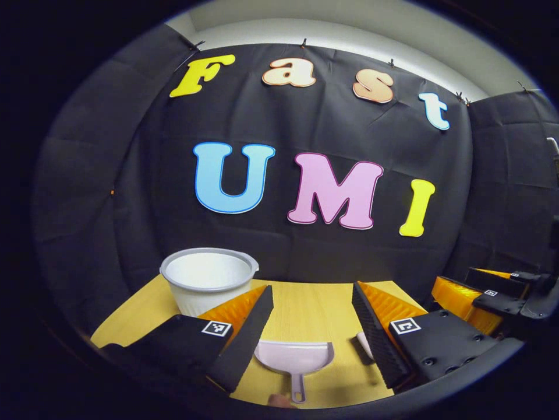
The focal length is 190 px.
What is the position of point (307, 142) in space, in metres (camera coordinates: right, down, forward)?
(0.067, -0.194, 0.440)

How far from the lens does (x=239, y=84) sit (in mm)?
421

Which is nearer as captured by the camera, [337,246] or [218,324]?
[218,324]

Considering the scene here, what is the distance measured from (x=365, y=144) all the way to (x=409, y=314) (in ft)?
1.572

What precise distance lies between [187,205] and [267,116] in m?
0.341

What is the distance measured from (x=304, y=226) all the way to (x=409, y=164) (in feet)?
1.209

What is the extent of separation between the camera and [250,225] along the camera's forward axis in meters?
0.473

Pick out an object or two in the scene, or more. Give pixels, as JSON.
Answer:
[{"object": "wooden desktop", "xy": [308, 306]}, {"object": "small pale dustpan", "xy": [295, 357]}, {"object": "broom", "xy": [365, 344]}, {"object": "white garbage bin", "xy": [208, 279]}]

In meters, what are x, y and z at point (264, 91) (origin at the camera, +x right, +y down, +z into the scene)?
(-0.058, -0.370, 0.421)

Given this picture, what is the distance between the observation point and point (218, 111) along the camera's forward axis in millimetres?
434

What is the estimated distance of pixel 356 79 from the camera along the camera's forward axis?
39.7 cm

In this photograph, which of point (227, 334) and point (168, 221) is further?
point (168, 221)

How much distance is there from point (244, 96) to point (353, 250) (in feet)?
1.892

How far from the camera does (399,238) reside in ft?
1.499

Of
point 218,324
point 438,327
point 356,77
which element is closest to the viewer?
point 438,327

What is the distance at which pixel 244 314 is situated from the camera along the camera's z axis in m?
0.095

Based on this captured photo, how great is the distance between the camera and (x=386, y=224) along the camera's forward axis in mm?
453

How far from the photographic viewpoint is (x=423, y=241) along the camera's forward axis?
45.4 cm
